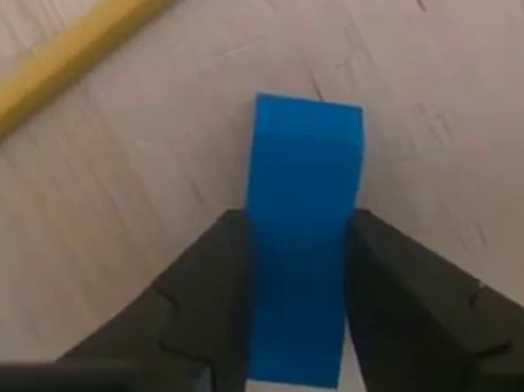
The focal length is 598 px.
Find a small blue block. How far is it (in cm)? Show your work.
Position in the image: (303, 231)
Edge pixels: (281, 384), (312, 100)
Size in pixels = sqrt((312 - 281)^2 + (384 - 100)^2) = 286 px
Physical size ≈ 4.6 cm
Distance = focal length * physical size / size in pixels = 598 * 4.6 / 286 = 9.6 cm
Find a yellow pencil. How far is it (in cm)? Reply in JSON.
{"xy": [52, 76], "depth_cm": 8.6}
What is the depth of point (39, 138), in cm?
8.6
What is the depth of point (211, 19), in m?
0.085
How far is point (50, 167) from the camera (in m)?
0.087
